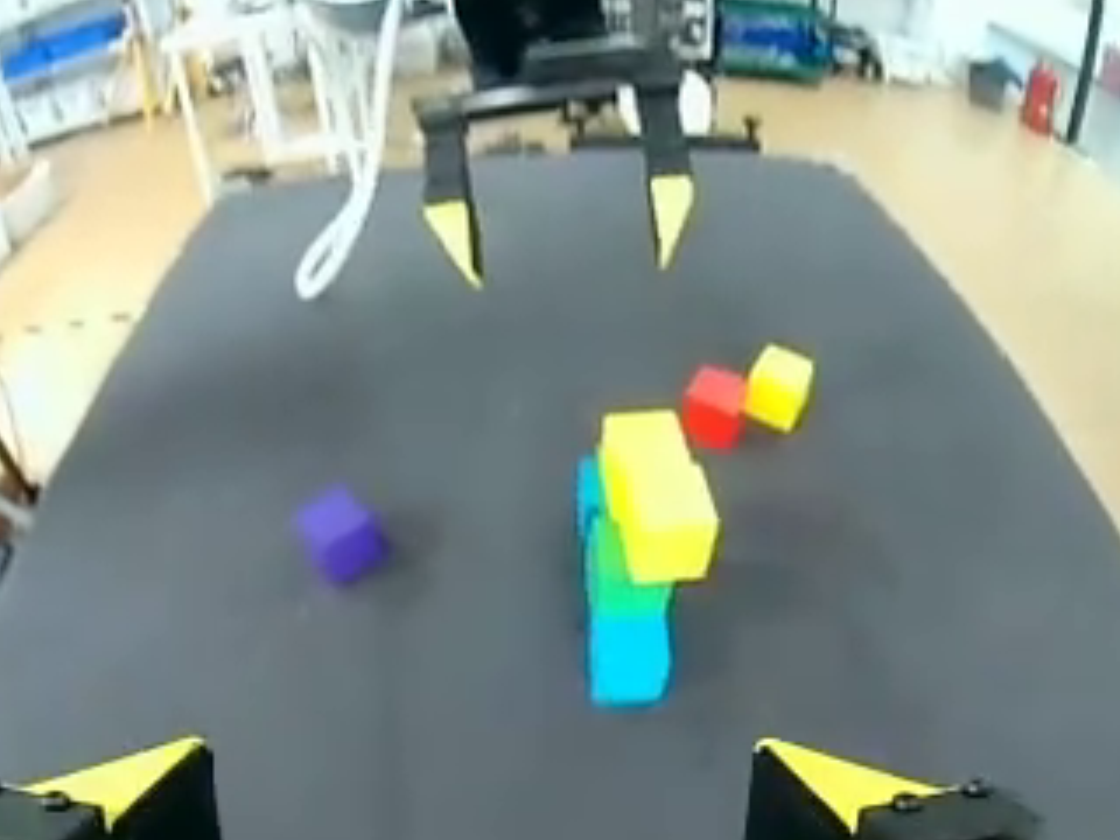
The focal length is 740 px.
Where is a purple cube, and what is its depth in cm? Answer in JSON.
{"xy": [341, 537], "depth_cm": 34.0}
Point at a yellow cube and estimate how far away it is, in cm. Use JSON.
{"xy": [778, 386], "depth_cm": 40.6}
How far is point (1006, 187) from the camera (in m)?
2.471
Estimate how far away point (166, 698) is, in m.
0.314
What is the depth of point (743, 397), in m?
0.397
